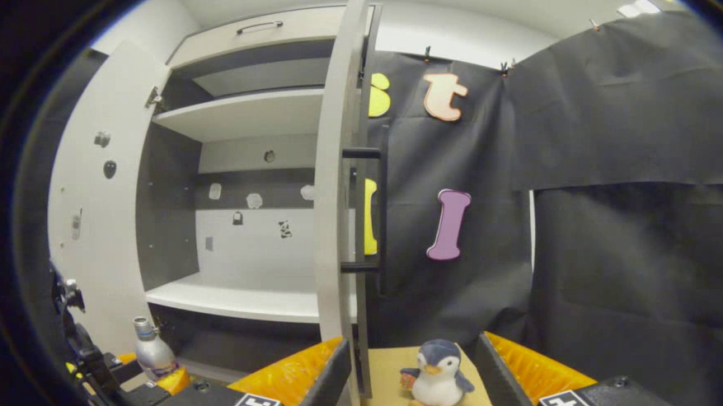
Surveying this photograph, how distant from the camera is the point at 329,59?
53.0 centimetres

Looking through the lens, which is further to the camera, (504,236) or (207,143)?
(504,236)

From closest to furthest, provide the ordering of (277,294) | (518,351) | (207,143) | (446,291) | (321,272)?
(518,351), (321,272), (277,294), (207,143), (446,291)

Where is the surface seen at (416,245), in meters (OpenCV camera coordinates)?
(0.183, 0.159, 0.849)

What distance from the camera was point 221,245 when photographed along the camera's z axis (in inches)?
23.65

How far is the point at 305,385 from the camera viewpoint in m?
0.09

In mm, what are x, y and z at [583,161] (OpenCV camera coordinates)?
(618, -166, 544)

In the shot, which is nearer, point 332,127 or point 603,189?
point 332,127

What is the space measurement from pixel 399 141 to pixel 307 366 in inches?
34.07

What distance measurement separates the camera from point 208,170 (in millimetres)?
618

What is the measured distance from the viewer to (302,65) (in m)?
0.55

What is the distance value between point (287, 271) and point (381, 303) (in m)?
0.40

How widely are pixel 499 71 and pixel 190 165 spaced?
121.7 cm

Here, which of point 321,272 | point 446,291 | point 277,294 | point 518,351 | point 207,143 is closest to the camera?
point 518,351

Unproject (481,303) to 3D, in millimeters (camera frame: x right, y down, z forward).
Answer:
(433, 413, 815)

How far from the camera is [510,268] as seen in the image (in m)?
0.82

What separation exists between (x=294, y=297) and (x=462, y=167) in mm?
715

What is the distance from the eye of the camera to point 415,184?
87.0cm

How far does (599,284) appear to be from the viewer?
46.9cm

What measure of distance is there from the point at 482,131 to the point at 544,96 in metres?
0.29

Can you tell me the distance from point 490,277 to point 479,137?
59.4 centimetres

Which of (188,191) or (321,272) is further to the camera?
(188,191)

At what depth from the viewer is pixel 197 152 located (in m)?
0.60
